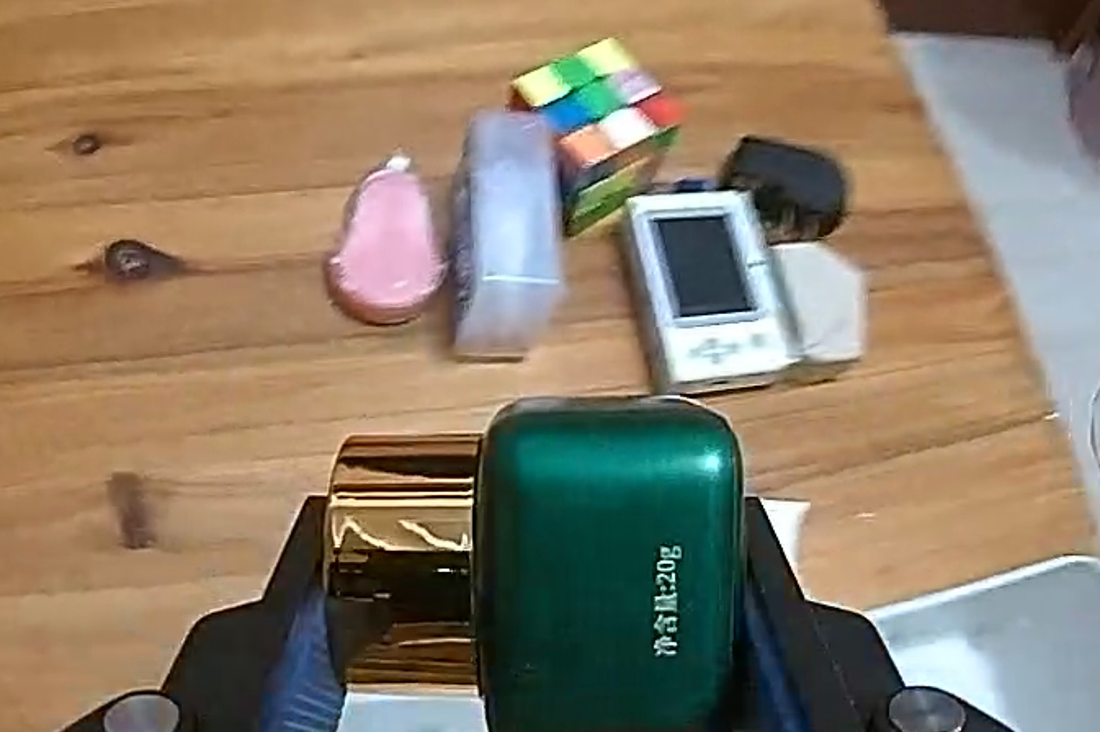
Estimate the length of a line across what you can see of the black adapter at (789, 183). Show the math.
True size ~ 6.0 cm
Opposite edges: (746, 137), (834, 231)
Size in the image = sqrt((834 - 746)**2 + (231 - 137)**2) = 129 px
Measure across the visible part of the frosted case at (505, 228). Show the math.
True size ~ 9.9 cm
Opposite edges: (505, 108), (505, 360)
Size in the image = 360 - 108 = 252 px
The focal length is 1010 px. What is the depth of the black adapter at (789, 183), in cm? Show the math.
Distance = focal length * true size / size in the image = 1010 * 6.0 / 129 = 47.0 cm
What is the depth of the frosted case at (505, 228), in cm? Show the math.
Distance = focal length * true size / size in the image = 1010 * 9.9 / 252 = 39.7 cm
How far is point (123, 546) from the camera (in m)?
0.342
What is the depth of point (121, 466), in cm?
35.7
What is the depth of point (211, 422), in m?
0.372
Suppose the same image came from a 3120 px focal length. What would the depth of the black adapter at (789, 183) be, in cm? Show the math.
Distance = focal length * true size / size in the image = 3120 * 6.0 / 129 = 145.1 cm
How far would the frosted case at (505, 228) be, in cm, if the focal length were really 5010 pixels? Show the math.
Distance = focal length * true size / size in the image = 5010 * 9.9 / 252 = 196.8 cm
